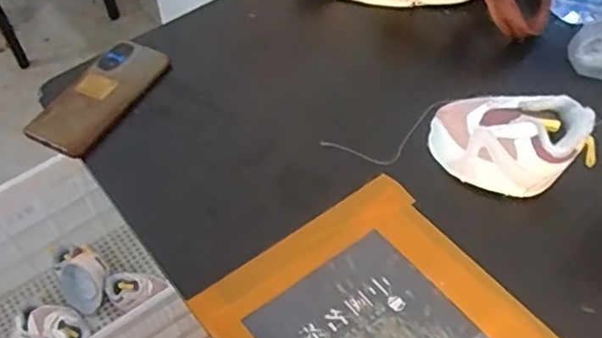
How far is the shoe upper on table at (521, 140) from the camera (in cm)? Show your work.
Edge pixels: (427, 139), (591, 139)
Physical span across the view: about 14.6 cm
Span in the image = 591 - 427 = 164 px
Focal length: about 580 px
Distance = focal length * physical span / span in the image = 580 * 14.6 / 164 = 51.6 cm
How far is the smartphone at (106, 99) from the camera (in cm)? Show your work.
Edge pixels: (48, 147), (149, 47)
Physical span across the view: about 15.3 cm
Span in the image = sqrt((149 - 48)^2 + (147 - 47)^2) = 142 px
Distance = focal length * physical span / span in the image = 580 * 15.3 / 142 = 62.5 cm
